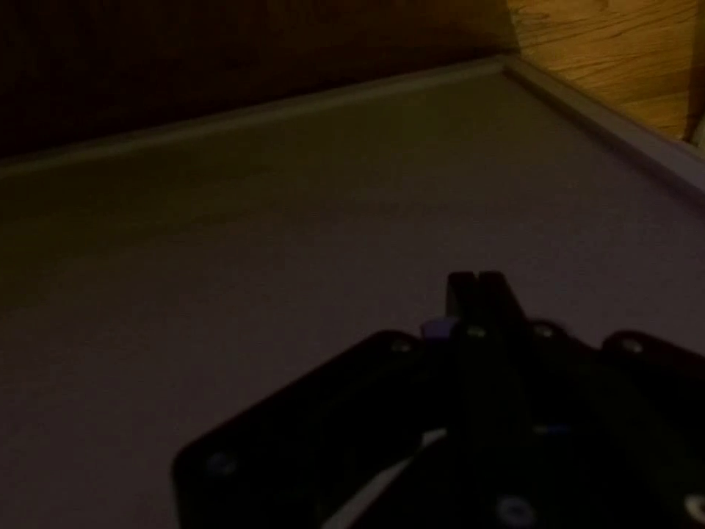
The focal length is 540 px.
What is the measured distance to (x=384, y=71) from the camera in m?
1.21

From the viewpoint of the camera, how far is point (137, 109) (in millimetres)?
1246

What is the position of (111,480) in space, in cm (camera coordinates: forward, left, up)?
(34.3, 14.9, -13.4)

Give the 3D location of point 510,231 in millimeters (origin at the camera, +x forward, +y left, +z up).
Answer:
(491, -147, 30)

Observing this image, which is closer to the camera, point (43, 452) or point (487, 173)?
point (43, 452)

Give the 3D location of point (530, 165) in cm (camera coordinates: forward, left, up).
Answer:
(61.3, -20.6, 11.4)

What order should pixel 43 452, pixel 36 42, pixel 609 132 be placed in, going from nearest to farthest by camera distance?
1. pixel 43 452
2. pixel 609 132
3. pixel 36 42

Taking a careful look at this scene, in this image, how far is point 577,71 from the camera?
125.9 centimetres

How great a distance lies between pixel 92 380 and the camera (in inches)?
17.14

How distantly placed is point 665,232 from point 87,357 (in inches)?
19.46

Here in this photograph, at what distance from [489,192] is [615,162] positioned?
0.463ft

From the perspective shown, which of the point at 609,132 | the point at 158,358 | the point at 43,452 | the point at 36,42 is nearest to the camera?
the point at 43,452

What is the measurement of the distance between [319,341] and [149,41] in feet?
3.32

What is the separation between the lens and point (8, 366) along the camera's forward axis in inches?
19.02

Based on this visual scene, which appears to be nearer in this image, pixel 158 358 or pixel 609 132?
pixel 158 358

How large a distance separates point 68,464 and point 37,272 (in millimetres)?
364

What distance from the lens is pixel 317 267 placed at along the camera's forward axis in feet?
1.69

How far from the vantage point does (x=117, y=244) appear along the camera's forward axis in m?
0.68

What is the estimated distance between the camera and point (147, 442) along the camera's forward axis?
36.3 cm

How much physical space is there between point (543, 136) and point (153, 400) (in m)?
0.56

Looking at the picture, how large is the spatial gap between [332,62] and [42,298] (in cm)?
83.3

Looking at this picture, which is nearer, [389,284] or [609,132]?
[389,284]

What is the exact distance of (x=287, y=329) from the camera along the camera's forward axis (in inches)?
17.15
